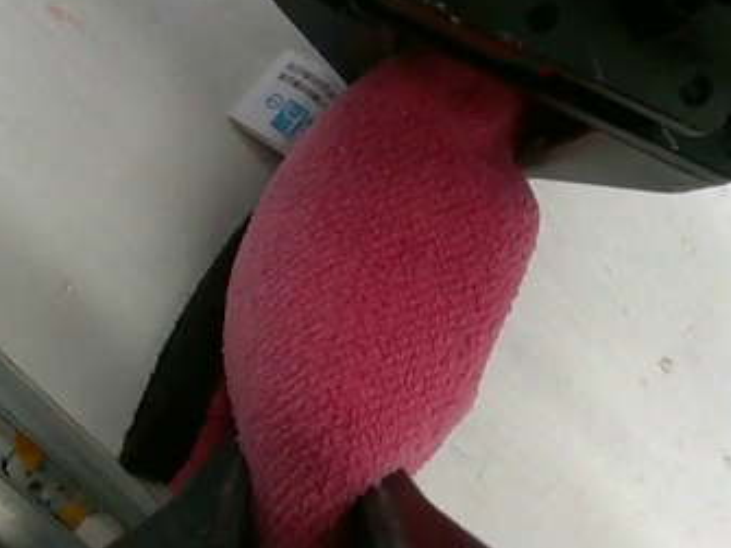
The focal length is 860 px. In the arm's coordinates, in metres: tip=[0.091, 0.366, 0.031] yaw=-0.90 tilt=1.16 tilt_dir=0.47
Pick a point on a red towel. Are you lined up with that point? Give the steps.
Red towel: at (389, 241)
Spot straight below the gripper: (304, 455)
Error right in the picture ≈ 0.002 m
Error up in the picture ≈ 0.030 m
Picture right, in the arm's axes = (cos(yaw), sin(yaw)) = (cos(-0.90), sin(-0.90)) = (0.622, -0.783)
Picture up, in the arm's axes = (-sin(yaw), cos(yaw)) = (0.783, 0.622)
Move = error right × picture right + error up × picture up = 0.002 × (0.622, -0.783) + 0.030 × (0.783, 0.622) = (0.025, 0.017) m
New position = tip + move = (0.091, 0.366) + (0.025, 0.017) = (0.116, 0.383) m
Distance to move = √(0.025² + 0.017²) = 0.030 m
Lined up (within 0.02 m)? 0.030 ≥ 0.02, so no
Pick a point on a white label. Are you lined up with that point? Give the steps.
White label: at (297, 88)
Spot straight below the gripper: (304, 455)
Error right in the picture ≈ 0.004 m
Error up in the picture ≈ 0.080 m
Picture right, in the arm's axes = (cos(yaw), sin(yaw)) = (cos(-0.90), sin(-0.90)) = (0.622, -0.783)
Picture up, in the arm's axes = (-sin(yaw), cos(yaw)) = (0.783, 0.622)
Move = error right × picture right + error up × picture up = 0.004 × (0.622, -0.783) + 0.080 × (0.783, 0.622) = (0.065, 0.047) m
New position = tip + move = (0.091, 0.366) + (0.065, 0.047) = (0.156, 0.413) m
Distance to move = √(0.065² + 0.047²) = 0.080 m
Lined up (within 0.02 m)? 0.080 ≥ 0.02, so no
